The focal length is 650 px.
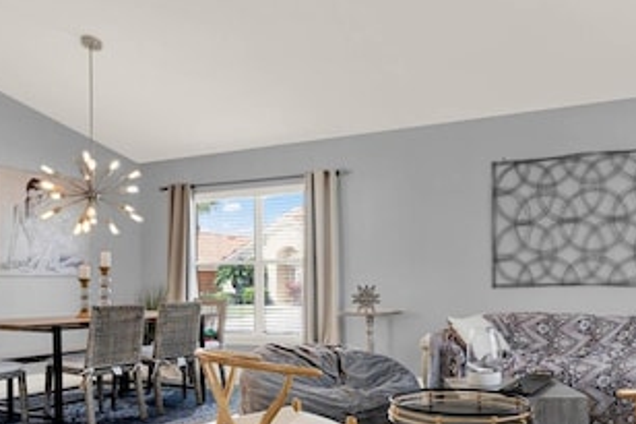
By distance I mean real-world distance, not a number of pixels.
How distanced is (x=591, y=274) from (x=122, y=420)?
144 inches

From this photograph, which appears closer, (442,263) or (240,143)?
(442,263)

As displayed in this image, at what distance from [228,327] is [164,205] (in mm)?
1554

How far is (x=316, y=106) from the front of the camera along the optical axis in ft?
18.9

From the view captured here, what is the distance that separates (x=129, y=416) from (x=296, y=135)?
2.98 metres

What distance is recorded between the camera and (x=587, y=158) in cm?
497

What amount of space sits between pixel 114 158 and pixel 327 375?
4408 millimetres

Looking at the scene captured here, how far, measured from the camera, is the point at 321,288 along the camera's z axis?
6.05m

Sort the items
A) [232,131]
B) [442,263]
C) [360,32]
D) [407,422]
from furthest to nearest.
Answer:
[232,131]
[442,263]
[360,32]
[407,422]

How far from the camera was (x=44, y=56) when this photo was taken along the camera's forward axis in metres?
5.64

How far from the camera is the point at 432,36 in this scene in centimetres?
452

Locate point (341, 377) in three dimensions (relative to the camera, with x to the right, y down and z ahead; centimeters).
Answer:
(15, 100, 384)

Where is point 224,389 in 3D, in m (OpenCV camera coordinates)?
(-0.36, 0.70, 2.52)

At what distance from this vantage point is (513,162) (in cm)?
529

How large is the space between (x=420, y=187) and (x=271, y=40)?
5.86 feet

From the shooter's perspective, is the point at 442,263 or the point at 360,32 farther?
the point at 442,263

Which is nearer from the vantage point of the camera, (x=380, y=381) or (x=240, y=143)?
(x=380, y=381)

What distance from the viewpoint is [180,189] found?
721 centimetres

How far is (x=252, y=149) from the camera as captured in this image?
6.84 m

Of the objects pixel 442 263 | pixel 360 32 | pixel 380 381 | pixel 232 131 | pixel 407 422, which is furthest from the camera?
pixel 232 131

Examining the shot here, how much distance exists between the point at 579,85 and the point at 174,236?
436 centimetres

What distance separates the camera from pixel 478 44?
4533 mm

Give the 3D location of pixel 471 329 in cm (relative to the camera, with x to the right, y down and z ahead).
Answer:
(109, 83, 443)
